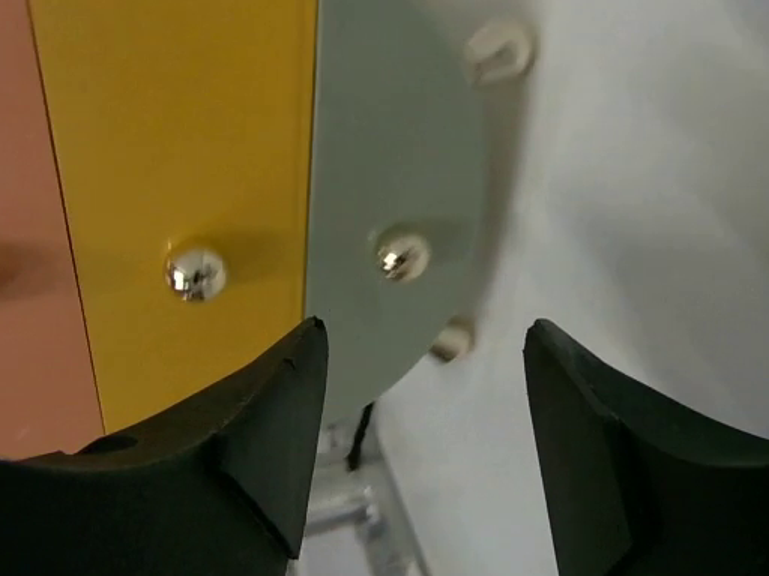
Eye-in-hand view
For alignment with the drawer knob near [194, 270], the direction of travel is left.
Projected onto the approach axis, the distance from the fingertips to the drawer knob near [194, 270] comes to 0.046 meters.
